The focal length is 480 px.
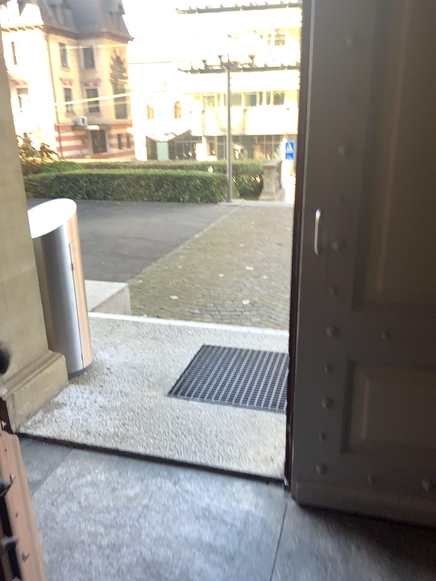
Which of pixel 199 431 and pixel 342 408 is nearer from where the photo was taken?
pixel 342 408

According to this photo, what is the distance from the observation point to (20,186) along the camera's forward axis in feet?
7.90

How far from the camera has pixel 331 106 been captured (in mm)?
1485

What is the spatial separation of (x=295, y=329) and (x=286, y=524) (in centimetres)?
77

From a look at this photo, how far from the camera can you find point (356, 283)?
1621 millimetres

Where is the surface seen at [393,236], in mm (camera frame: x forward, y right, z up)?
(1537, 559, 153)

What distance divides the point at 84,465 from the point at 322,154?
5.61 ft

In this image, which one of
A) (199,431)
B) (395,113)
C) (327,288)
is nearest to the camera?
(395,113)

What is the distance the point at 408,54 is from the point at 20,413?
2.28m

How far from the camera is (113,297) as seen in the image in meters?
4.47

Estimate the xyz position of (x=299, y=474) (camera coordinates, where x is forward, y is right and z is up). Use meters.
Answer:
(1.89, 0.32, -0.74)

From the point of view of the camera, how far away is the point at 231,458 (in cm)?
224

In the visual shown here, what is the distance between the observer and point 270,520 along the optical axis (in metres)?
1.90

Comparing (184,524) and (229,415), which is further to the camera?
(229,415)

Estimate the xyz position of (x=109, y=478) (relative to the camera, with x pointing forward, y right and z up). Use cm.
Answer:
(214, -48, -86)

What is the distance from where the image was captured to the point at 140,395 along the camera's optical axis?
2.81m

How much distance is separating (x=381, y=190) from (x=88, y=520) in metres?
1.65

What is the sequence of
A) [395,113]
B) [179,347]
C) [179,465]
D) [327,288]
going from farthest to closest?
[179,347] → [179,465] → [327,288] → [395,113]

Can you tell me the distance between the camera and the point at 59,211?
2697mm

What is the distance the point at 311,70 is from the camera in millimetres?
1517

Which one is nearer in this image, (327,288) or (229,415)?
(327,288)

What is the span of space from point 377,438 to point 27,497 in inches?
48.2

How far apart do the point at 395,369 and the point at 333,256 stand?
456mm
